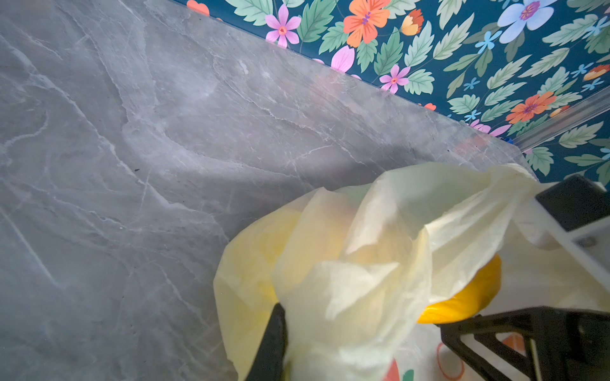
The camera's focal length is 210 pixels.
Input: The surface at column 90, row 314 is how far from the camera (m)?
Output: 0.134 m
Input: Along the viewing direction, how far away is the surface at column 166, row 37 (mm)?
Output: 263 mm
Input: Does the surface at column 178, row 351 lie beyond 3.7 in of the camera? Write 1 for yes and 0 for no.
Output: 1
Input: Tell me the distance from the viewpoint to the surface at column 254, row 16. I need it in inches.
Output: 13.3 in
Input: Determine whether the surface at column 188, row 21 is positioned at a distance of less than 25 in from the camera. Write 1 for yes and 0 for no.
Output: 1
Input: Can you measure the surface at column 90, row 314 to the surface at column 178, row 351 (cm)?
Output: 5.9 cm
